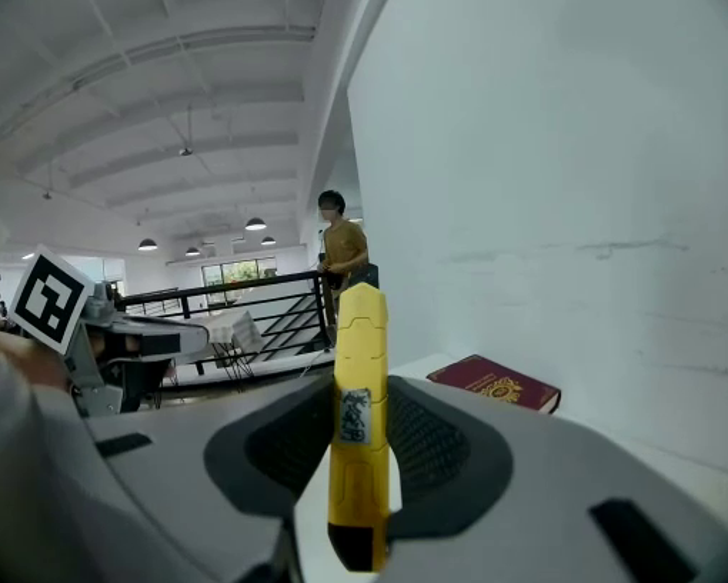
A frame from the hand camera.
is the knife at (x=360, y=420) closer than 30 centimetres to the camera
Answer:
yep
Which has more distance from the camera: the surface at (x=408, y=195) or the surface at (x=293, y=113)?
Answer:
the surface at (x=293, y=113)
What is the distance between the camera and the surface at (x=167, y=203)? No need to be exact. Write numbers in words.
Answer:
four hundred twenty-nine centimetres
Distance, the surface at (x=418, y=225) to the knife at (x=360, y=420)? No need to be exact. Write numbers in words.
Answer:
sixty-four centimetres
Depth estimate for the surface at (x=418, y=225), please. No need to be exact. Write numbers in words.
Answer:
sixty-five centimetres
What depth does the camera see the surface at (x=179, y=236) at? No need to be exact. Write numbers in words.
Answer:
four hundred ninety-two centimetres
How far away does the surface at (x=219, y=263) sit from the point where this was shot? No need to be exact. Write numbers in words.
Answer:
five hundred one centimetres
